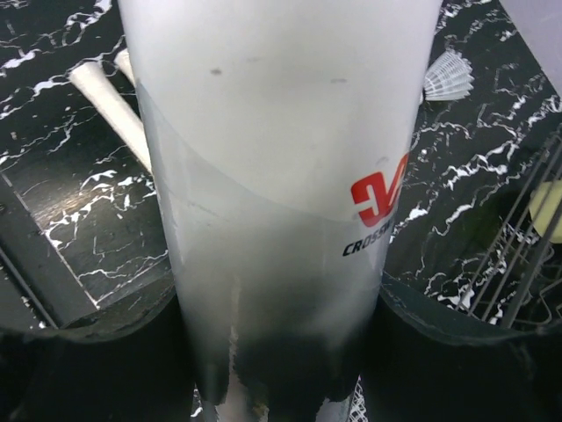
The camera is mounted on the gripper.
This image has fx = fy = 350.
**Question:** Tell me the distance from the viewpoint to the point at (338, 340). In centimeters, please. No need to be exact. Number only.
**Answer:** 9

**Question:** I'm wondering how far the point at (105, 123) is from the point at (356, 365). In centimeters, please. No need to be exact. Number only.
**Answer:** 35

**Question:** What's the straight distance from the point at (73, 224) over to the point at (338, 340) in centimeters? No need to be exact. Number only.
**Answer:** 33

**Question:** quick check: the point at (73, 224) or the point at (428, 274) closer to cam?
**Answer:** point at (73, 224)

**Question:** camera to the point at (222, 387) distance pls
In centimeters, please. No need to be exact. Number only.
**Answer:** 10

